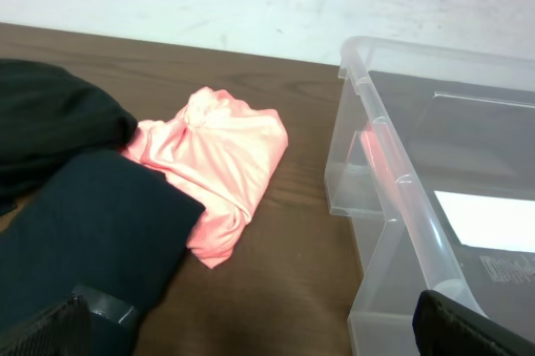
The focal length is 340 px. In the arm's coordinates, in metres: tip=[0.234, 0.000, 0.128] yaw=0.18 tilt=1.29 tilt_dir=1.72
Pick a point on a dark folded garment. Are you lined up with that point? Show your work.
Dark folded garment: pixel (64, 252)
Where the gripper would land, going straight down: below the image
Offset right in the image: about -0.103 m
Offset up in the image: about 0.085 m
Image right, in the arm's axes = (cos(yaw), sin(yaw)) = (cos(0.18), sin(0.18)) = (0.984, 0.179)
Image up, in the arm's axes = (-sin(yaw), cos(yaw)) = (-0.179, 0.984)
Move = offset right * image right + offset up * image up = -0.103 * (0.984, 0.179) + 0.085 * (-0.179, 0.984) = (-0.117, 0.065) m
Goal = tip + move = (0.234, 0.000) + (-0.117, 0.065) = (0.117, 0.065) m
Distance to move = sqrt((-0.117)^2 + 0.065^2) = 0.134 m
Lined up (within 0.02 m)? 0.134 >= 0.02, so no
